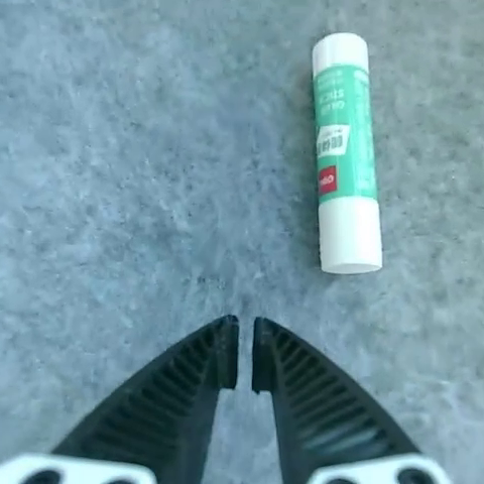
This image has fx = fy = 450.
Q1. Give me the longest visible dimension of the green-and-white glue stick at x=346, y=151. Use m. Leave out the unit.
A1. 0.086

